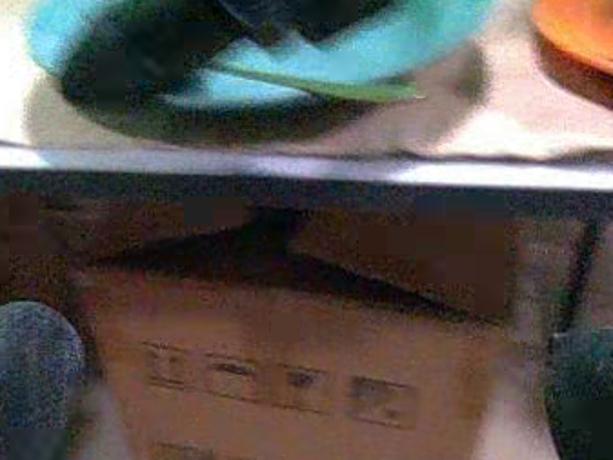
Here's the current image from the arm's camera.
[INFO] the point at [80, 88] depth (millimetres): 332
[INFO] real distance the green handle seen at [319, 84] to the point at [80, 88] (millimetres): 108
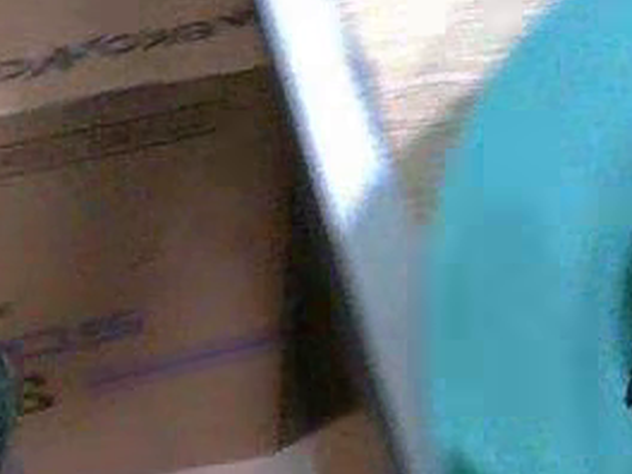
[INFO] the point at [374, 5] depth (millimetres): 229
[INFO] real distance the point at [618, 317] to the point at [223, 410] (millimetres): 636
